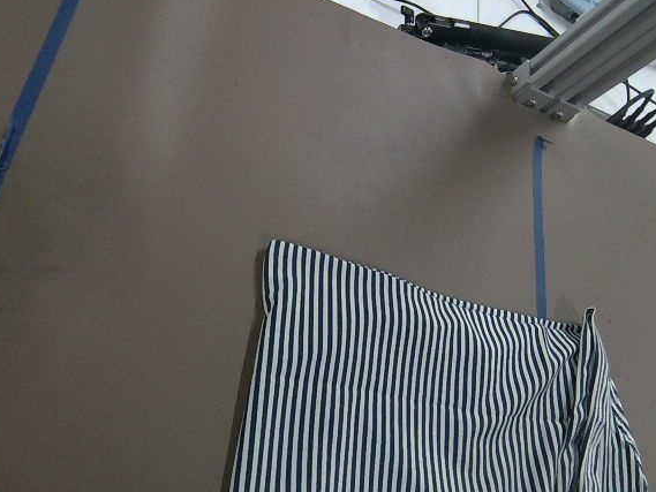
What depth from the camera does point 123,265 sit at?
0.316 metres

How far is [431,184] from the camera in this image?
0.432m

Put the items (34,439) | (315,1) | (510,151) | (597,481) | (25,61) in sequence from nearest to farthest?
(34,439)
(25,61)
(597,481)
(315,1)
(510,151)

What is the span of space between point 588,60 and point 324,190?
253 mm

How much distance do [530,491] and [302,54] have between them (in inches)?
14.23

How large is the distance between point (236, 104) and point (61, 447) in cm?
24.3

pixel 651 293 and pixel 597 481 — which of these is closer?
pixel 597 481

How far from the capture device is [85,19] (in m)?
0.356

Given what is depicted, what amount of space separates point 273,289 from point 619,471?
0.976ft

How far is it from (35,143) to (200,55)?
0.428 ft

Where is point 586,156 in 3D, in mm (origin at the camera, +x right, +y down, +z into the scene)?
(249, -87, 521)

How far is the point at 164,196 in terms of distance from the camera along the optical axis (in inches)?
13.36

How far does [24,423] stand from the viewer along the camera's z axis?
0.893ft

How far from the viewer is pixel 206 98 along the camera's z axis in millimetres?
374

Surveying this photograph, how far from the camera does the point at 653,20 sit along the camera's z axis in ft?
1.305

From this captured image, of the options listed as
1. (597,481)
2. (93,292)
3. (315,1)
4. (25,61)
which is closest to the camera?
(93,292)

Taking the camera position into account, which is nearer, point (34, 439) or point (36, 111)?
point (34, 439)

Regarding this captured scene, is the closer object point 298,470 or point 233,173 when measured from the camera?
point 298,470

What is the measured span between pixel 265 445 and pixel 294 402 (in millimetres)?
30

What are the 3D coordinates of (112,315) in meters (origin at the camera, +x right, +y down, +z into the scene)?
(-0.123, 0.040, 0.305)

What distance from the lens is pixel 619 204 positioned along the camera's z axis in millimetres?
518

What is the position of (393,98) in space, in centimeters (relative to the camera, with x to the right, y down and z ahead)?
(5.5, -12.3, 44.5)

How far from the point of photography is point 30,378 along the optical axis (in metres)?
0.279
